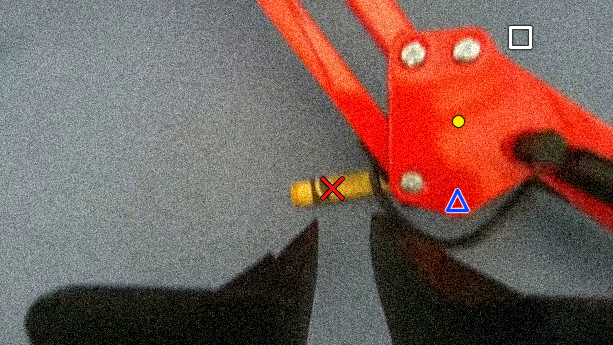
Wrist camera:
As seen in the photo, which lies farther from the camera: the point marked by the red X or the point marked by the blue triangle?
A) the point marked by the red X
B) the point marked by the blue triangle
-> A)
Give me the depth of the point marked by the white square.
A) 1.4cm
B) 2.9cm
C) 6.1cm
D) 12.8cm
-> D)
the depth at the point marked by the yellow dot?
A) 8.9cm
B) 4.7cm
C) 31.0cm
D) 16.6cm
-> A)
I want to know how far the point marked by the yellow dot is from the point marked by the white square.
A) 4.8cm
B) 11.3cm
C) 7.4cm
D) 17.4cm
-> C)
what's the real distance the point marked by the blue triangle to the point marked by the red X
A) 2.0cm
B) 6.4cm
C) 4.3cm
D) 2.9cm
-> C)
